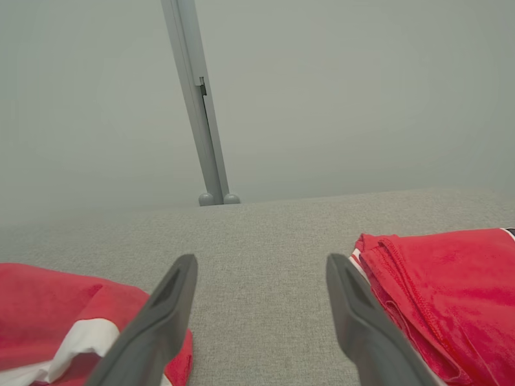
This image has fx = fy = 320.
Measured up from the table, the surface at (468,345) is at 1 inch.
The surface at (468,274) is 1 inch above the table.
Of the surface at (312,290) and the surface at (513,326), the surface at (513,326) is higher.
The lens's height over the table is 8 inches.
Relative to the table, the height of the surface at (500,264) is 1 inch.
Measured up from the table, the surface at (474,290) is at 1 inch.
